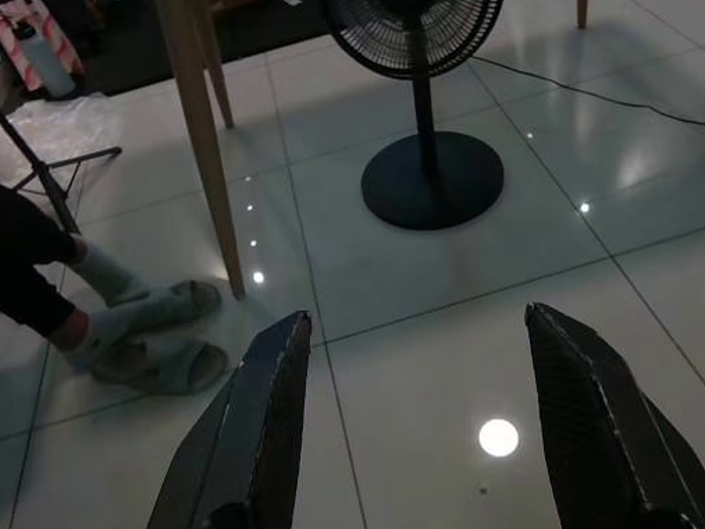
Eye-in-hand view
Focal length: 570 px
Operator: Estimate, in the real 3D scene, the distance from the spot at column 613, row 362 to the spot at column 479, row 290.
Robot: Around 936 millimeters
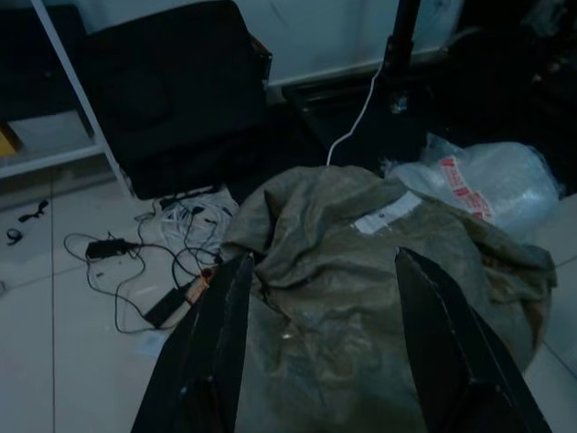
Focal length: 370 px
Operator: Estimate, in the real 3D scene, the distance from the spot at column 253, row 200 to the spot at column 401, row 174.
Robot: Around 547 millimeters
